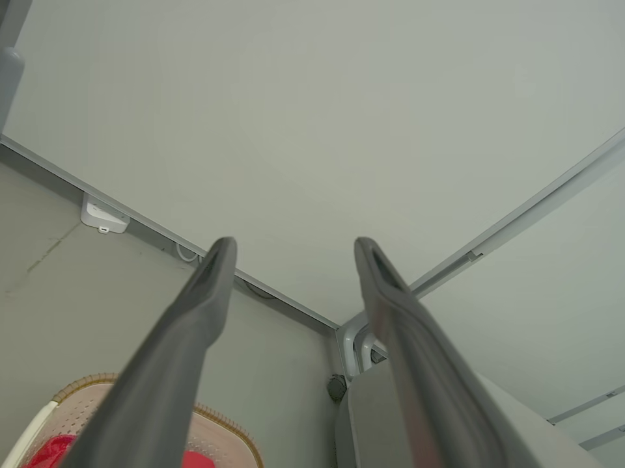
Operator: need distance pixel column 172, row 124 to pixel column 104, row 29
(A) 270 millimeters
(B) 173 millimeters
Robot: (B) 173 millimeters
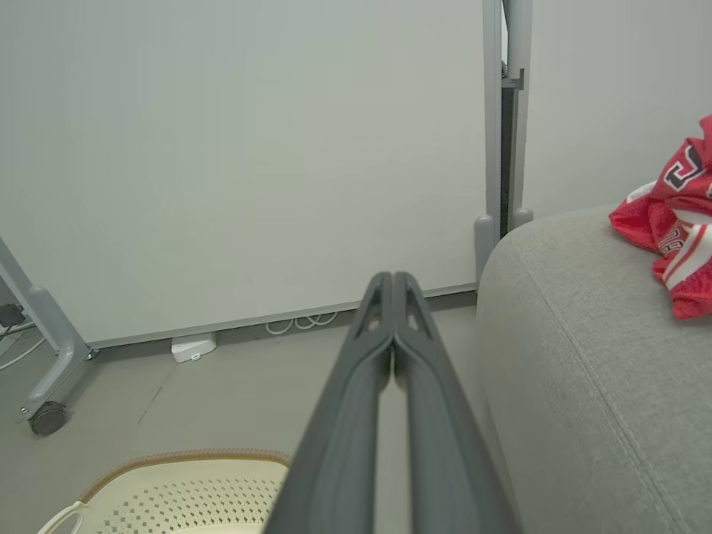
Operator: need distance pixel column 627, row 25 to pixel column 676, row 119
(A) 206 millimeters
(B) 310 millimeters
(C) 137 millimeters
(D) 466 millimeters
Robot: (A) 206 millimeters
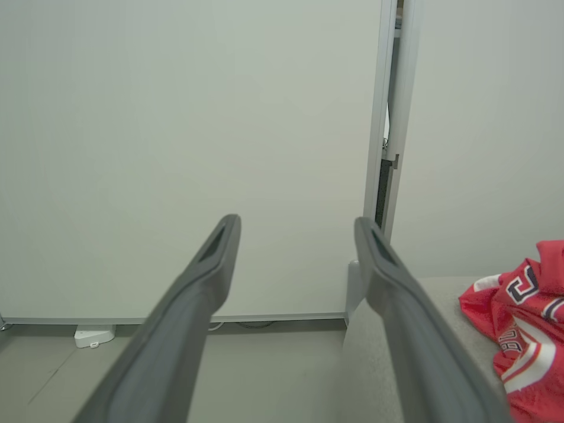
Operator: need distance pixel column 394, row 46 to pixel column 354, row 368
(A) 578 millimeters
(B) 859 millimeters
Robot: (A) 578 millimeters
